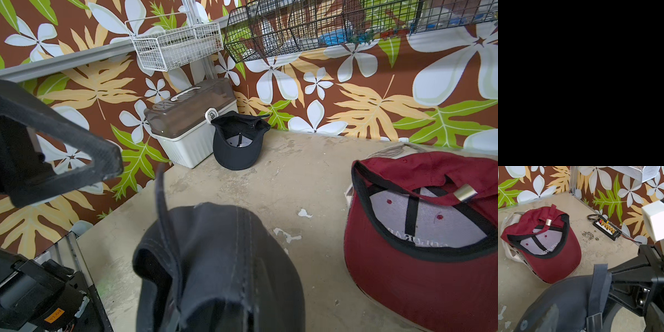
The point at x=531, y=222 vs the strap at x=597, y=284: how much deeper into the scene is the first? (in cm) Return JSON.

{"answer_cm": 32.3}

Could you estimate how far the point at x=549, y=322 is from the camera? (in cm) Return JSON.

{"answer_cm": 8.9}

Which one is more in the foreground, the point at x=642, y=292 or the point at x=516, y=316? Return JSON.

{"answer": "point at x=642, y=292"}

